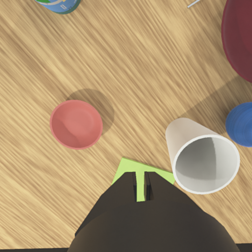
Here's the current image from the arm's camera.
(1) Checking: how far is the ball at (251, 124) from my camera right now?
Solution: 263 millimeters
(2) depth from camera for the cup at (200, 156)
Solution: 299 millimeters
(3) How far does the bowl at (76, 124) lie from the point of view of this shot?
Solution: 322 millimeters
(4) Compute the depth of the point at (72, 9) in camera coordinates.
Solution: 269 millimeters
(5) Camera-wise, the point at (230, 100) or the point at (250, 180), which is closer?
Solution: the point at (230, 100)
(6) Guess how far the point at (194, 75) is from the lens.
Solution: 302 millimeters
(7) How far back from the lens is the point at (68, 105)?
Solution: 306 millimeters
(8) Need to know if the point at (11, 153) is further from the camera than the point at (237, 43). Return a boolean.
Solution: true
